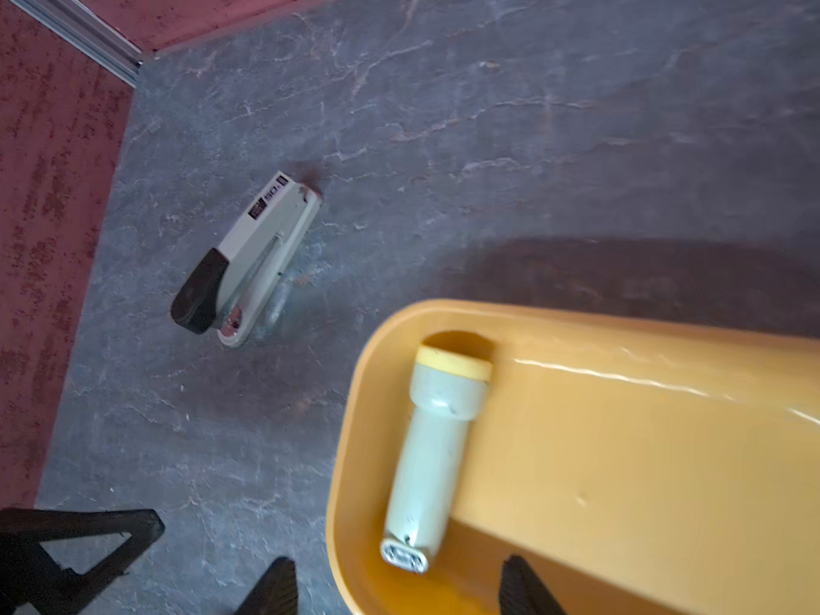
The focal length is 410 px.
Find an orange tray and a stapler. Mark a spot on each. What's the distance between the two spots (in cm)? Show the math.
Orange tray: pixel (731, 486), depth ≈ 19.4 cm
Stapler: pixel (228, 288), depth ≈ 33.6 cm
Gap across the image ≈ 31.7 cm
Depth gap = 33.6 - 19.4 = 14.2 cm
Distance = √(gap across the image² + depth gap²) = √(31.7² + 14.2²) = 34.7 cm
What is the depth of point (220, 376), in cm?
38.3
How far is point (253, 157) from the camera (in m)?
0.404
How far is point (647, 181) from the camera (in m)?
0.233
